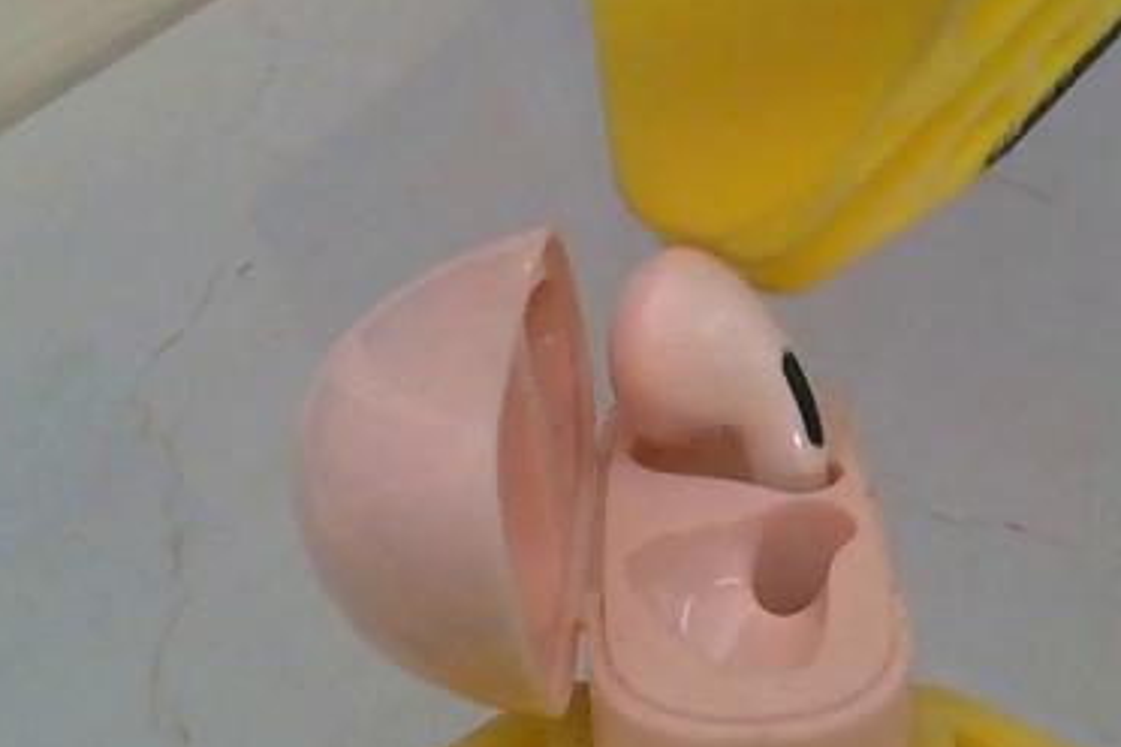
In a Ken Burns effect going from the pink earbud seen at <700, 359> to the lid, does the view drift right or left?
left
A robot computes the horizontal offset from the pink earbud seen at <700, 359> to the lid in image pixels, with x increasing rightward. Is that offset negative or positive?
negative
